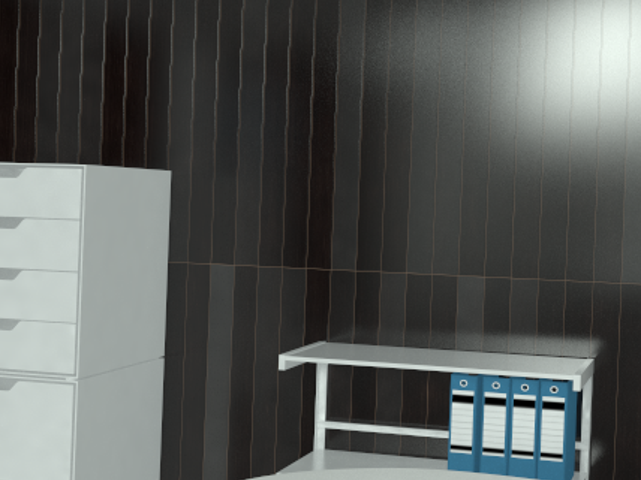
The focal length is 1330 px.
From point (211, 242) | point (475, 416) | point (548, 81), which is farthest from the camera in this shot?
point (211, 242)

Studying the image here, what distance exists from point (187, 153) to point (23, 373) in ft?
2.92

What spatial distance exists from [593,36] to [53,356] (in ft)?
5.73

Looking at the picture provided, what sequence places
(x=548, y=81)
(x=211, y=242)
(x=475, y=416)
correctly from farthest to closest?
(x=211, y=242) → (x=548, y=81) → (x=475, y=416)

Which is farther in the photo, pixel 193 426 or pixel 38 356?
pixel 193 426

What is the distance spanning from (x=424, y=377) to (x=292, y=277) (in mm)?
495

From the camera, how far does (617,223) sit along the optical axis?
3736mm

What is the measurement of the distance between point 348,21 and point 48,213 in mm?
1071

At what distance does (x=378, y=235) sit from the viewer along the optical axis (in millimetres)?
3932

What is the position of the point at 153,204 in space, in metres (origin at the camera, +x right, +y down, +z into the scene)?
(-0.50, -0.11, 3.98)

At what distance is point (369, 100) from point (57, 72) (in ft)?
3.39

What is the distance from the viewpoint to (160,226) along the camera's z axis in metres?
4.05

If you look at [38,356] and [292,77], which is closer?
[38,356]

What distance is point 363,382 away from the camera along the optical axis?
3.96m

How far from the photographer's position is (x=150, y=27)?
413cm

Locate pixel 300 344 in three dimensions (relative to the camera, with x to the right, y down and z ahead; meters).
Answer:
(-0.06, 0.31, 4.01)

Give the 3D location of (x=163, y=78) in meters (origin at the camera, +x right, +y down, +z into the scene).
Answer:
(-0.49, -0.50, 4.12)

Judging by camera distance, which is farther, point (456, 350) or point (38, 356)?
point (456, 350)

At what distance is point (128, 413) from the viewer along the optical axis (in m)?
3.89

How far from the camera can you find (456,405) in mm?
3543

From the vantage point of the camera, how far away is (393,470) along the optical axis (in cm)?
177

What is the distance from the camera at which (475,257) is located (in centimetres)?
385

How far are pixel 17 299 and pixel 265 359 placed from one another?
0.81m
